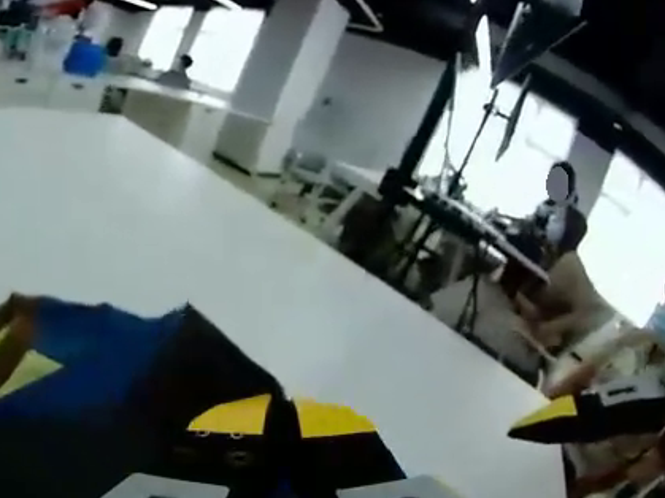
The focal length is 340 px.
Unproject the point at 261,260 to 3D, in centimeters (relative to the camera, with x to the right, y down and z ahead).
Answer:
(-8.0, 1.3, 37.2)

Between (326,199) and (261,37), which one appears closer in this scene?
(326,199)

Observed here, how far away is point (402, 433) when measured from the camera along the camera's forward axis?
0.225m

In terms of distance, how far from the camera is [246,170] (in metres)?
3.743

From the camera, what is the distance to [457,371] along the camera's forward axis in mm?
350

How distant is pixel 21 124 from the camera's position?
40.2 centimetres

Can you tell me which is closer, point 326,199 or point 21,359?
point 21,359

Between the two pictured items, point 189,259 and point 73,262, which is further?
point 189,259

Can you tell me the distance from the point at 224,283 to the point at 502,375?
0.375 meters

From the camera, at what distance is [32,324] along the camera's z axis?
13.8cm

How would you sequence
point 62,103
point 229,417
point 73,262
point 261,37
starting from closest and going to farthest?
point 229,417 → point 73,262 → point 62,103 → point 261,37

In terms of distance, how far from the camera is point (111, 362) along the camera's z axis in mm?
155

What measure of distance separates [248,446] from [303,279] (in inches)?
11.94

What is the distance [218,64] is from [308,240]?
5037mm

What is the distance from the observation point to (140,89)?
1961mm

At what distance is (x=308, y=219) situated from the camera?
2988mm

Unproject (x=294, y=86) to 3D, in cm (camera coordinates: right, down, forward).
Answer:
(-39.1, -191.0, 362.2)

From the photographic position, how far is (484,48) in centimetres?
304.7

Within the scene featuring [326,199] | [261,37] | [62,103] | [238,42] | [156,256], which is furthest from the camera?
[238,42]

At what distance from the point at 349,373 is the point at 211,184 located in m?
0.408

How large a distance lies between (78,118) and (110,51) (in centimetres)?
319.0

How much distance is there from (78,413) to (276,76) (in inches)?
158.78

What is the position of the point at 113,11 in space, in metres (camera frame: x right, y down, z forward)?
(-3.491, -4.151, 3.754)
